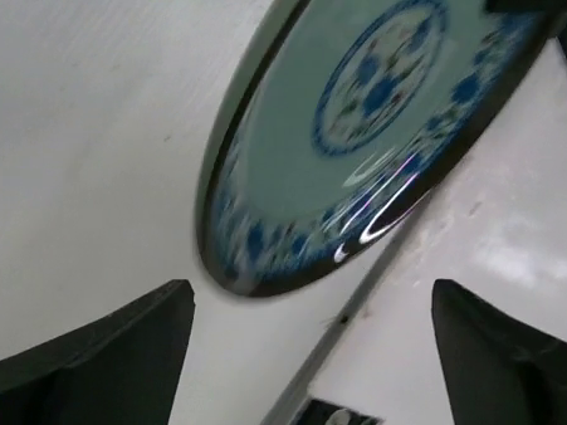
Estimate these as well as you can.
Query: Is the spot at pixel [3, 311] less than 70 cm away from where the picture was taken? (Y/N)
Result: Y
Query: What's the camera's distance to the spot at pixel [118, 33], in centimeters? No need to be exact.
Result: 28 cm
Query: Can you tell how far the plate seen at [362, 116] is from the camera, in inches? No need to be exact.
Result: 6 in
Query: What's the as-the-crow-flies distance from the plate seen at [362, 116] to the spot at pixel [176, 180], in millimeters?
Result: 195 mm
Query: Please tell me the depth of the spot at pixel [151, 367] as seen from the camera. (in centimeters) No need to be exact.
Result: 11 cm
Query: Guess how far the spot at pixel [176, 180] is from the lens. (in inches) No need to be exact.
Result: 13 in
